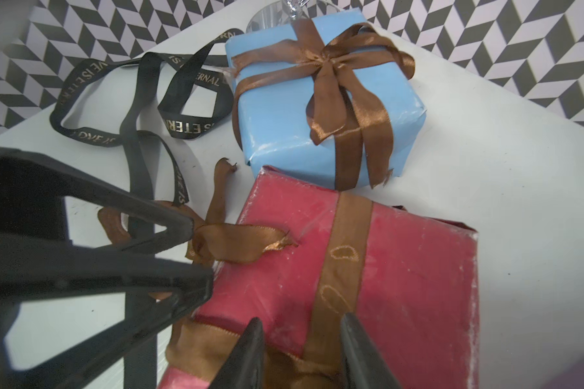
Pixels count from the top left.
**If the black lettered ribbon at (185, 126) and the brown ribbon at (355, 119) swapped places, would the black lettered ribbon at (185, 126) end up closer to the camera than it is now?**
yes

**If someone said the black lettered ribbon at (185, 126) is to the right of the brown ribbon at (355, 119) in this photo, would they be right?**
no

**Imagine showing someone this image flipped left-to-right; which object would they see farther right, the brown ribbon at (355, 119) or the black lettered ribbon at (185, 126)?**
the black lettered ribbon

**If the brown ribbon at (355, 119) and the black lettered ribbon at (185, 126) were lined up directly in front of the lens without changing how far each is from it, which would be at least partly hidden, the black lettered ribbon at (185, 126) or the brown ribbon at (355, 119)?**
the black lettered ribbon

